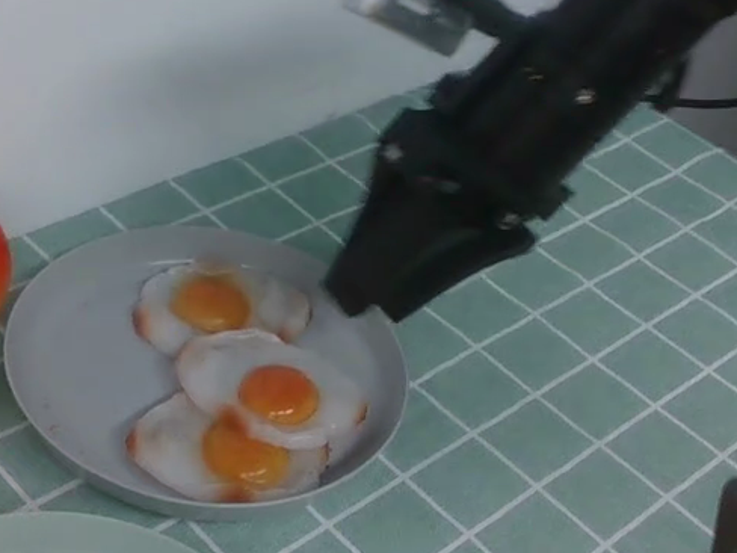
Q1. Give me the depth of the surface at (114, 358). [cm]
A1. The surface at (114, 358) lies at roughly 63.5 centimetres from the camera.

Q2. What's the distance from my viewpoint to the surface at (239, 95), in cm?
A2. The depth of the surface at (239, 95) is 75.2 centimetres.

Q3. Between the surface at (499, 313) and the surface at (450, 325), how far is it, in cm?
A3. The 3D distance between the surface at (450, 325) and the surface at (499, 313) comes to 3.1 centimetres.

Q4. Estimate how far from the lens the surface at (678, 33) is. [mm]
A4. The camera sees the surface at (678, 33) at a depth of 512 millimetres.

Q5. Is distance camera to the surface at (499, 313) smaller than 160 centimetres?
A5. Yes.

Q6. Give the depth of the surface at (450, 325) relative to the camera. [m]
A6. The distance from the camera to the surface at (450, 325) is 0.723 metres.

